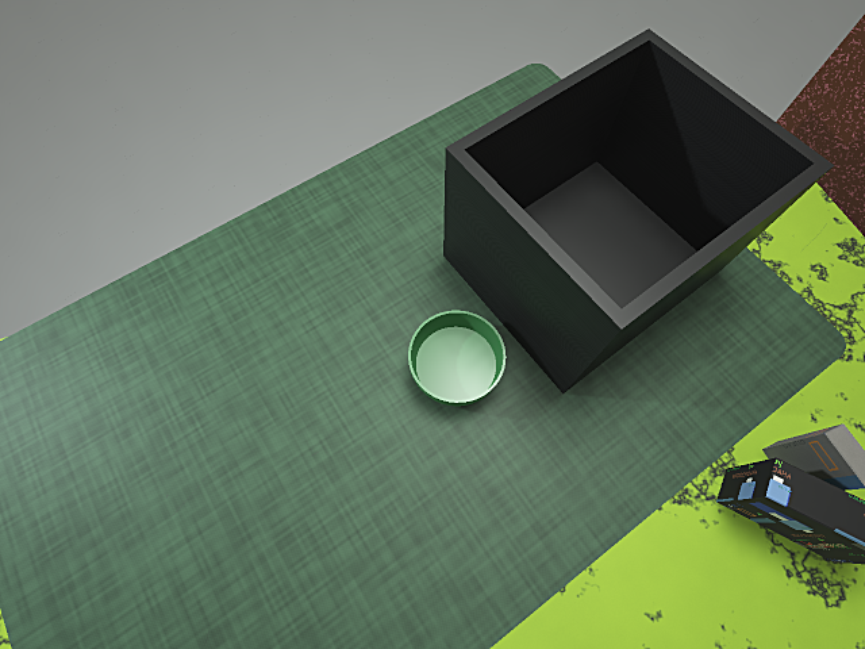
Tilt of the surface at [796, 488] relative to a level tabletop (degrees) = 0 degrees
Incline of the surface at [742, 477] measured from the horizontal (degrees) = 90 degrees
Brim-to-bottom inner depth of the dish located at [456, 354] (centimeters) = 2 cm
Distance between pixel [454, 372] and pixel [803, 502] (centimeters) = 24 cm
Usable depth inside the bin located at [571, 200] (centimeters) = 12 cm
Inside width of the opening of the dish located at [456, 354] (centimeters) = 7 cm
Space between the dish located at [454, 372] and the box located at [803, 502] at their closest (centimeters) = 17 cm
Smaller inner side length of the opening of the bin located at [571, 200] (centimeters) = 14 cm
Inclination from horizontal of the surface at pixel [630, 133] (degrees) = 90 degrees
